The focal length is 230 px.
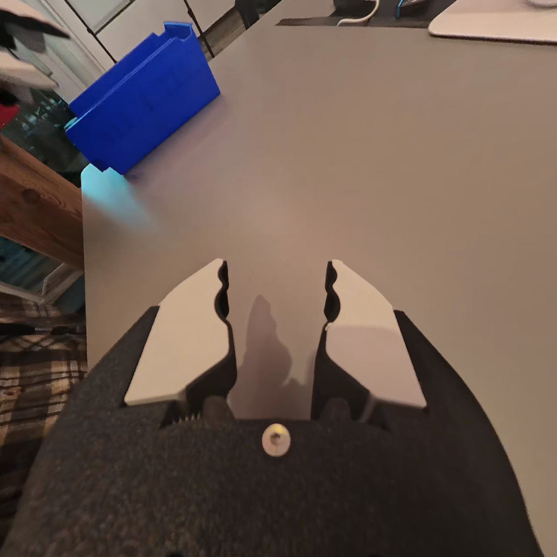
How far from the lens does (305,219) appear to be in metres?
0.235

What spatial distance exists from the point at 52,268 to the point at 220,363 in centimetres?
300.8

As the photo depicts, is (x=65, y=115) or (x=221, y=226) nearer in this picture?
(x=221, y=226)

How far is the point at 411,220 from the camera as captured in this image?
0.626 feet

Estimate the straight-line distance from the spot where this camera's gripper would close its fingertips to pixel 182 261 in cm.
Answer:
18.1

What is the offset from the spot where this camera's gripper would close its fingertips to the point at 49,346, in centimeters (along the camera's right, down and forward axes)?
(-27.8, 9.2, 14.0)

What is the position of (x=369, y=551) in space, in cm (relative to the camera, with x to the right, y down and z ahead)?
(1.4, 4.3, 3.6)

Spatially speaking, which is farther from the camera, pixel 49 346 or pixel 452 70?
pixel 49 346

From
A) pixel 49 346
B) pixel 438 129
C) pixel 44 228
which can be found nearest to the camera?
pixel 438 129

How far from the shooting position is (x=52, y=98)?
2.338 m

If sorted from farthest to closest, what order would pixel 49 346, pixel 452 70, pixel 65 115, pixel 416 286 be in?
pixel 65 115 > pixel 49 346 > pixel 452 70 > pixel 416 286

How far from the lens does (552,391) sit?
119mm

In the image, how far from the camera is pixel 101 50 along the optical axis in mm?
3310

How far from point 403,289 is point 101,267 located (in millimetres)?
398

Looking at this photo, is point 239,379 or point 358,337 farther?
point 239,379

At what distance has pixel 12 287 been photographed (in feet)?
6.700

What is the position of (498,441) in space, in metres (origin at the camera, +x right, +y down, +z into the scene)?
(0.050, 0.037, 0.053)

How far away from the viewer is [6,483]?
0.665 ft

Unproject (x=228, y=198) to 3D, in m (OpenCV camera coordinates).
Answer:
(-0.064, -0.104, 0.303)

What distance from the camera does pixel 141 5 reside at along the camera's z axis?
130.26 inches

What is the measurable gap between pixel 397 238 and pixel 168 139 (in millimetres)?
492

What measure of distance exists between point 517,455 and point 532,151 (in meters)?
0.207

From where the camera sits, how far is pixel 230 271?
243 millimetres

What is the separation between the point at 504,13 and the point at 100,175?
0.707m

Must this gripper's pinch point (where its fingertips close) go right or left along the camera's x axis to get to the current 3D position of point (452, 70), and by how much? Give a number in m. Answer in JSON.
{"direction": "right", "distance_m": 0.185}

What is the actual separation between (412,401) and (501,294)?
0.446 ft

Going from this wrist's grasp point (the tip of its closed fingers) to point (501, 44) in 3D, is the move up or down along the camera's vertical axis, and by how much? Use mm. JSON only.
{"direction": "up", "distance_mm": 228}
